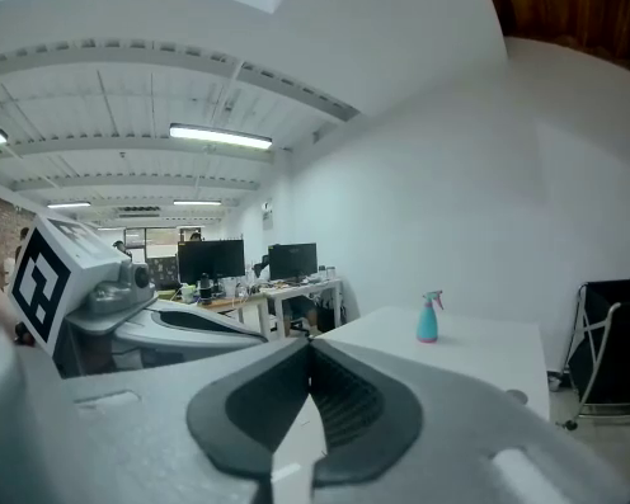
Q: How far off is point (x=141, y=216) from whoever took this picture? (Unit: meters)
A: It's about 3.87 metres away.
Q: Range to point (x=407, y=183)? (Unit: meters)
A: Its depth is about 1.58 metres.
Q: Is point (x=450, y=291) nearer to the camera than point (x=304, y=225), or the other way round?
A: Point (x=450, y=291), it seems.
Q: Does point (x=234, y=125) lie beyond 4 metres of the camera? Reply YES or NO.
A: NO
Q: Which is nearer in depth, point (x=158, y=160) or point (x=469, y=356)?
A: Point (x=469, y=356) sits closer.
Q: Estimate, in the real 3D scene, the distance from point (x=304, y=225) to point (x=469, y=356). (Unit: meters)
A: 2.58 metres
